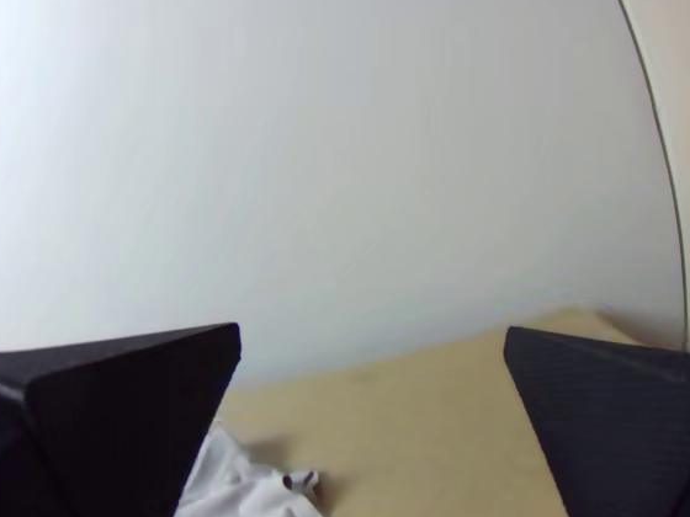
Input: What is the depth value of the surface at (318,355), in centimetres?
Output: 62.0 centimetres
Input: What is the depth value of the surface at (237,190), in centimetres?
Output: 59.0 centimetres
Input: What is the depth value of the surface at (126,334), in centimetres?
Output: 62.9 centimetres
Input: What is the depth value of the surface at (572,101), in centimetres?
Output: 55.5 centimetres
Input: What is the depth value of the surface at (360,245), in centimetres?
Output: 59.6 centimetres
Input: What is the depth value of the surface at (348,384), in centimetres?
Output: 52.9 centimetres
